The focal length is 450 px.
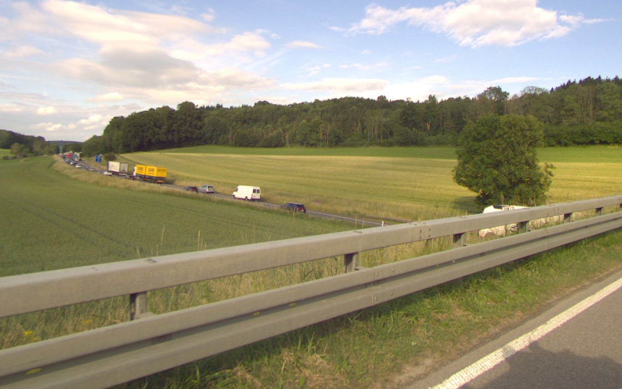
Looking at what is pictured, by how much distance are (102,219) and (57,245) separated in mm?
12318

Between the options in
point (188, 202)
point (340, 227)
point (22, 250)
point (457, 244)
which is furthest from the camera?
point (188, 202)

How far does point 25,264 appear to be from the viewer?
89.3 feet

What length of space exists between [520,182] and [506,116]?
8.25 metres

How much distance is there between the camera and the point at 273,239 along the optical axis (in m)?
39.0

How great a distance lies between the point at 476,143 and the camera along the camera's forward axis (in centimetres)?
5789

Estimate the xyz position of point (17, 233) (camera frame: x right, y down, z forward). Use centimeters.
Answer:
(-2471, 321, 3613)

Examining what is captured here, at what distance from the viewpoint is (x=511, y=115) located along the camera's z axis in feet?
193

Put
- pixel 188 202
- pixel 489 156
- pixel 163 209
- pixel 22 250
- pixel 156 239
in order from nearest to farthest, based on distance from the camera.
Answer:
pixel 22 250 < pixel 156 239 < pixel 163 209 < pixel 489 156 < pixel 188 202

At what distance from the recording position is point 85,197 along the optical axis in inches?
2626

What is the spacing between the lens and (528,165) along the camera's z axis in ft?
191

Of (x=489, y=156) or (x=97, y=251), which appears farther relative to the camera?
(x=489, y=156)

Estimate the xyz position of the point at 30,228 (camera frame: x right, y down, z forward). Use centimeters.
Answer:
(-2507, 295, 3850)

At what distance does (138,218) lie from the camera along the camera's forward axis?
47.8 meters

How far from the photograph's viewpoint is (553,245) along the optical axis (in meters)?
6.73

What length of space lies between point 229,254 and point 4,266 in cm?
1387

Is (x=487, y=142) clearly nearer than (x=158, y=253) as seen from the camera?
No

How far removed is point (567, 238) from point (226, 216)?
47246 mm

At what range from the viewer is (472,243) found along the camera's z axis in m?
10.2

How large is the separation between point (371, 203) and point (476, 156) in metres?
17.7

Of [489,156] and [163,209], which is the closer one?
[163,209]

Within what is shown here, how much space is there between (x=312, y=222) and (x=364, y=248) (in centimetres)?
1378

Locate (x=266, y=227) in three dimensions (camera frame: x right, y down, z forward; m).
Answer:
(-4.50, 3.12, 44.96)
